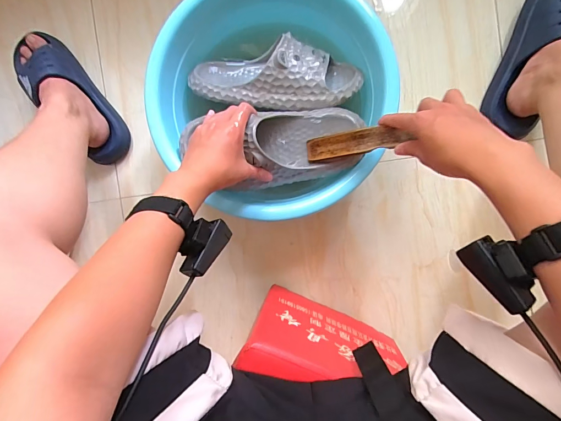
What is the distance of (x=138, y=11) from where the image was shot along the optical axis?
2.292ft

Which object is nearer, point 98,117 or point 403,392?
point 403,392

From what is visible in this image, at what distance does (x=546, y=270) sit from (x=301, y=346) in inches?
12.14

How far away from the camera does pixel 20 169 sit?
1.290 feet

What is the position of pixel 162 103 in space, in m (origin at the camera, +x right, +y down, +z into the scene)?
(-0.195, -0.176, 0.548)

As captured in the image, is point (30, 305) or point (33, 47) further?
point (33, 47)

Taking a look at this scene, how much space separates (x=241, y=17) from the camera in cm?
61.7

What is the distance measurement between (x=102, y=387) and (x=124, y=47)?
69.9 cm

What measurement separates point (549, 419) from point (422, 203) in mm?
443

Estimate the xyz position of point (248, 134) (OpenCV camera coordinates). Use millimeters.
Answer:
(-45, -107, 464)

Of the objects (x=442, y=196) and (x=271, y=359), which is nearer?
(x=271, y=359)

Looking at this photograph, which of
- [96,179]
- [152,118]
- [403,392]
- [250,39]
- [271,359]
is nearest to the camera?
[403,392]

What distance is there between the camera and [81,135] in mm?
581

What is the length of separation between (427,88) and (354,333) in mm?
486

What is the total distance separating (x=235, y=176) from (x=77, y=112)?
375mm

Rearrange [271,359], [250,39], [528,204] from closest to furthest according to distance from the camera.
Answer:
[528,204]
[271,359]
[250,39]

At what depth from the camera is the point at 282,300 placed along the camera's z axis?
1.956ft

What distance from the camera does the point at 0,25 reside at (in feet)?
2.383

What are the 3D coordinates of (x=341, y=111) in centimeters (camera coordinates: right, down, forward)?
(9.6, -15.6, 52.1)

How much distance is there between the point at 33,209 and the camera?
1.156 feet

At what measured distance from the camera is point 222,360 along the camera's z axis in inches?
15.37

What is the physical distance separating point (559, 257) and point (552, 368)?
3.88 inches

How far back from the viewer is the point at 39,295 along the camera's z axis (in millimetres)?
288
